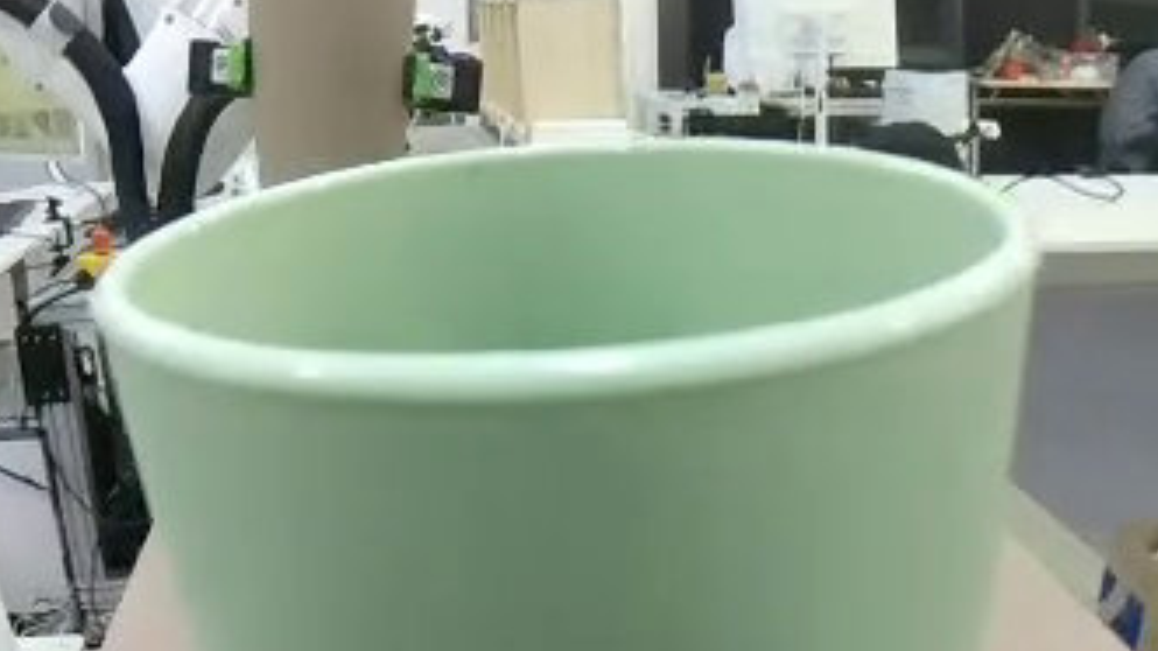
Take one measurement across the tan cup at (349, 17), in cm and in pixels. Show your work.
Physical size ≈ 7.5 cm
Endpoints: (251, 23), (415, 13)
Size in the image = √((415 − 251)² + (23 − 13)²) = 164 px
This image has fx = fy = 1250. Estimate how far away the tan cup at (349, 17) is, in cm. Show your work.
Distance = focal length × physical size ÷ size in the image = 1250 × 7.5 ÷ 164 = 57.2 cm
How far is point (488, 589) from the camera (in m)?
0.070
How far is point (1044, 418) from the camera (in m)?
3.583
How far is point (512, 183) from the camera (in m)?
0.129
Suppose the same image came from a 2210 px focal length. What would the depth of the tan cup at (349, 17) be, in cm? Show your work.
Distance = focal length × physical size ÷ size in the image = 2210 × 7.5 ÷ 164 = 101.1 cm
